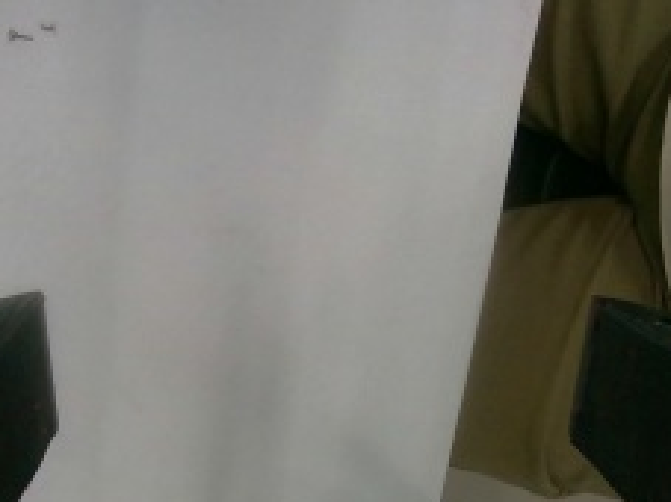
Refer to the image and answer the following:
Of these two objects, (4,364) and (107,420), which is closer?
(4,364)

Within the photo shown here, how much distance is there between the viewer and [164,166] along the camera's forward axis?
0.207m

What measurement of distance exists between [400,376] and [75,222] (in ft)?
0.410

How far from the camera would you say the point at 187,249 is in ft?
0.696

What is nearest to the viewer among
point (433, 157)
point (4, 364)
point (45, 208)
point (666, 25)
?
point (4, 364)

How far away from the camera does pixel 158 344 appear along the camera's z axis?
21.5 cm

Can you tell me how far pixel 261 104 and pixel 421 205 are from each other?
63 mm

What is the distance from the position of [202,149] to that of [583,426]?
0.148m

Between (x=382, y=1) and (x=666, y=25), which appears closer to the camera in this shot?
(x=382, y=1)

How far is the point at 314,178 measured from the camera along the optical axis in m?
0.216

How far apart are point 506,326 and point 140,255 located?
0.747 ft

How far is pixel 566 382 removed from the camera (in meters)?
0.355

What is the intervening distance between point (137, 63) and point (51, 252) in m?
0.068

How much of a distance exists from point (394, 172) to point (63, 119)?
11.0cm

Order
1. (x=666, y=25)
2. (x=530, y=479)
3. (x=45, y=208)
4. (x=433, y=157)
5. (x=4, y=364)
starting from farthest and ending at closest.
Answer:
(x=530, y=479) > (x=666, y=25) > (x=433, y=157) > (x=45, y=208) > (x=4, y=364)

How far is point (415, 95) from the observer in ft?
0.714

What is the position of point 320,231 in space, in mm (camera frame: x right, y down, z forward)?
(-6, -6, 219)

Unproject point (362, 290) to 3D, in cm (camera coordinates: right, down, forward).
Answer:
(0.8, 1.4, 22.5)

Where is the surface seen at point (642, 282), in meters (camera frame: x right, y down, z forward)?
(0.162, 0.017, 0.367)

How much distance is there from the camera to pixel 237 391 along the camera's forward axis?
0.223 metres

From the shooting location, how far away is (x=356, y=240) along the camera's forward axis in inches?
8.73

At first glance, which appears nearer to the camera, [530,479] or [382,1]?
[382,1]

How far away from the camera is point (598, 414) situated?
0.094 metres
